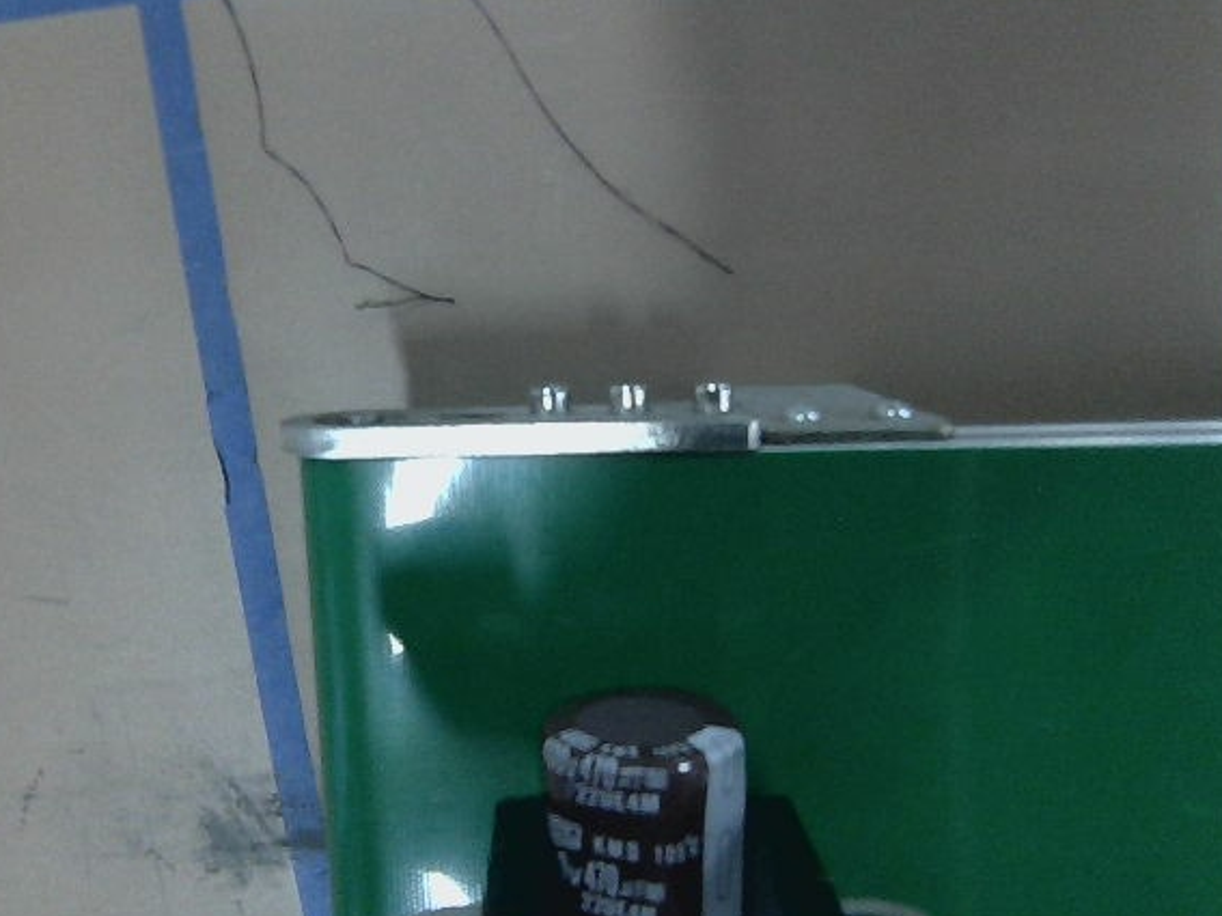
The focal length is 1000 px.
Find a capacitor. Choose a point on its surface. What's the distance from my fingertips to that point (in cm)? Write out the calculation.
Where the fingertips would meet: at (641, 859), depth ≈ 16.0 cm
Capacitor: at (641, 766), depth ≈ 14.0 cm
Ahead = object depth − fingertip depth = 14.0 − 16.0 = -2.0 cm
Right of the fingertips ≈ -0.1 cm
Down from the fingertips ≈ -2.0 cm
Total distance = √(ahead² + right² + down²) = √((-2.0)² + (-0.1)² + (-2.0)²) = 2.8 cm
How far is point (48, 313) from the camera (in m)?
0.237
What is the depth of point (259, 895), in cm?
26.3
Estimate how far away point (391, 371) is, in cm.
23.8
